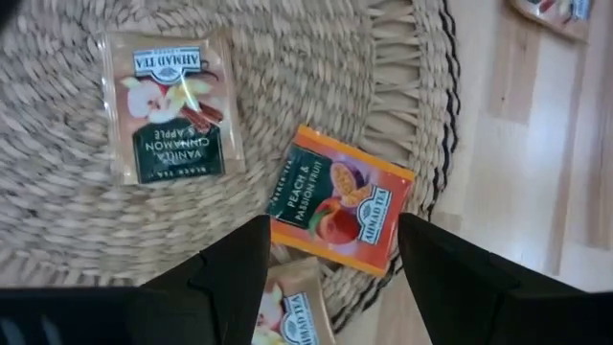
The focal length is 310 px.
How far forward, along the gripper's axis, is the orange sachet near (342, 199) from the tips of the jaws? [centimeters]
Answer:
6.5 cm
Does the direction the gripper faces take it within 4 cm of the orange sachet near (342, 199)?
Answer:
yes
